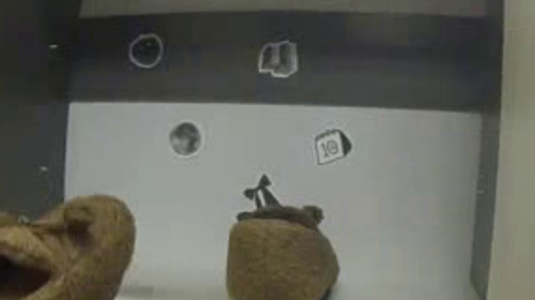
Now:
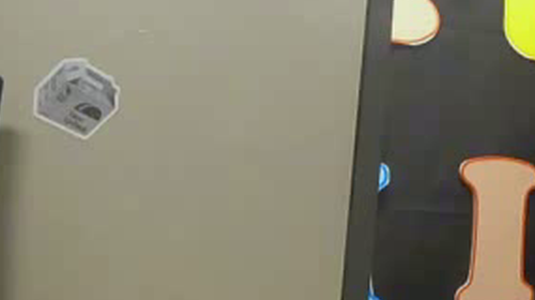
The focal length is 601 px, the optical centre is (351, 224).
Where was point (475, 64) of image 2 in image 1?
out of view
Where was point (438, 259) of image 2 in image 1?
out of view
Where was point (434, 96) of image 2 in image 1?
out of view
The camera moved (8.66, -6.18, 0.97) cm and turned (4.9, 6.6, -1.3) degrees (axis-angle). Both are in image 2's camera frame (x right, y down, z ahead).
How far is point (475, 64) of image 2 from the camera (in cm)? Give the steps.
Same point in image 1: out of view, so can't triangulate
Estimated depth ≈ 105.6 cm
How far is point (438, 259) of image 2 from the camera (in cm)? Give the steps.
Same point in image 1: out of view, so can't triangulate
Estimated depth ≈ 103.5 cm
